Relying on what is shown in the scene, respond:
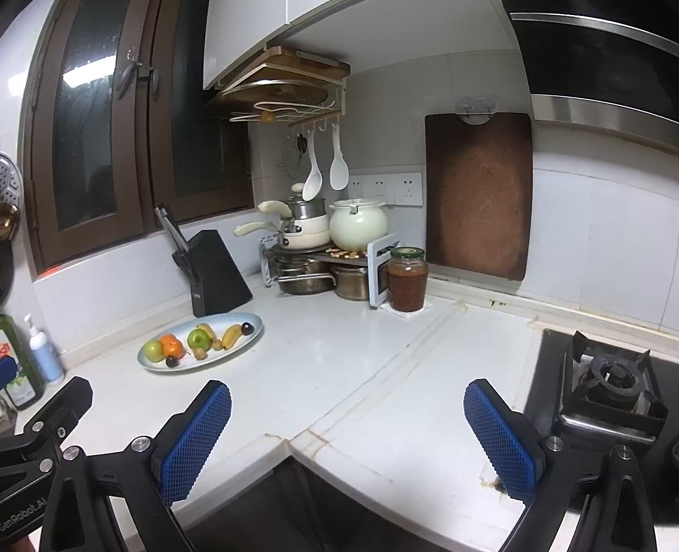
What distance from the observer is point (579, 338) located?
0.39m

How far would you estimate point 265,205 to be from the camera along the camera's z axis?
665mm

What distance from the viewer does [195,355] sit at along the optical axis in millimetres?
535

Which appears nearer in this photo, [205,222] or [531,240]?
[531,240]

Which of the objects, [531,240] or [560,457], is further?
[531,240]

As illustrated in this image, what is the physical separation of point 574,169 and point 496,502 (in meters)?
0.64

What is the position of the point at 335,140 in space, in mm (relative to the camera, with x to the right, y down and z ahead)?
(-13, -367, 728)

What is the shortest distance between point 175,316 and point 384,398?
2.092ft

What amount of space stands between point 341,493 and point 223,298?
1.969 ft

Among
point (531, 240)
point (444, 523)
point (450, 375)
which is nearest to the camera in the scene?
point (444, 523)

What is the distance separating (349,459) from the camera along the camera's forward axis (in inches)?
12.26

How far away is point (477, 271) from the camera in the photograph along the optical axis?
2.139ft

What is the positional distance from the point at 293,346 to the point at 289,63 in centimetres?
63.3

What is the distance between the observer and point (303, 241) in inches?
31.91

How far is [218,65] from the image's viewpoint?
587 mm

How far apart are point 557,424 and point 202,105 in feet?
3.84

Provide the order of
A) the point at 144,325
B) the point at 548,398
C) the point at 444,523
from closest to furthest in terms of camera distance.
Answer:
the point at 444,523 → the point at 548,398 → the point at 144,325

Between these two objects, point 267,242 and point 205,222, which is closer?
point 205,222

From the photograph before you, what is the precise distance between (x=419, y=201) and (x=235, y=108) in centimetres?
54.2

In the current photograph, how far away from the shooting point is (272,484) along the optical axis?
0.35 meters

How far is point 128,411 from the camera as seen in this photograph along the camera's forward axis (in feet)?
1.25

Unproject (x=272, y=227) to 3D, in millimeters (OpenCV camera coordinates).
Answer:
(-185, -135, 786)

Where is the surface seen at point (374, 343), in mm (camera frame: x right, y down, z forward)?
(71, 136, 573)
